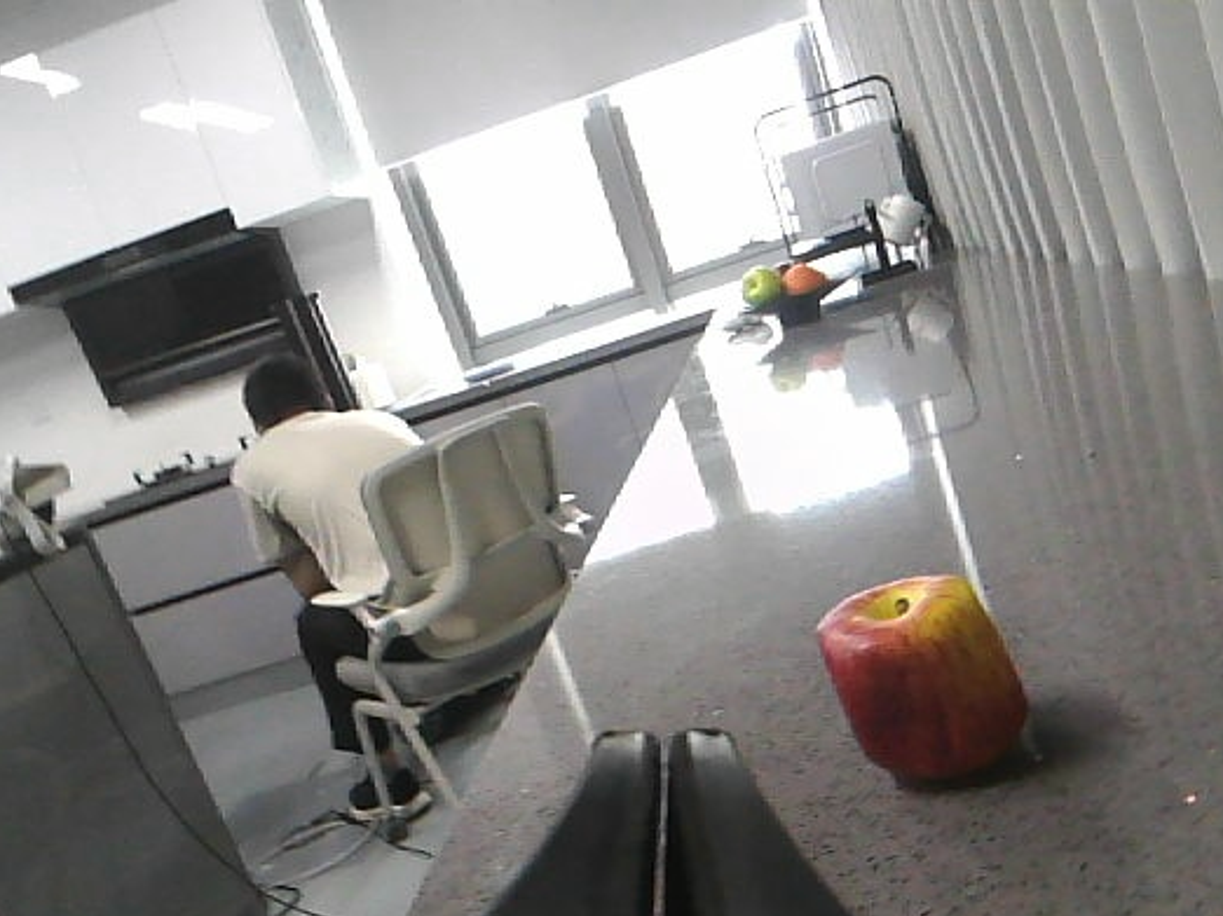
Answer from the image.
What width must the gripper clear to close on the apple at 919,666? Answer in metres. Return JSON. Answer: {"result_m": 0.059}
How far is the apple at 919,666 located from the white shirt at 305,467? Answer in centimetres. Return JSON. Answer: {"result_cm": 227.3}
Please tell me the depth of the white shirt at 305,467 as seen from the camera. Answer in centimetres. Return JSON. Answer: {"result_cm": 249.5}
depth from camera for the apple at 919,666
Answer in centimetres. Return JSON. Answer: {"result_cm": 39.4}
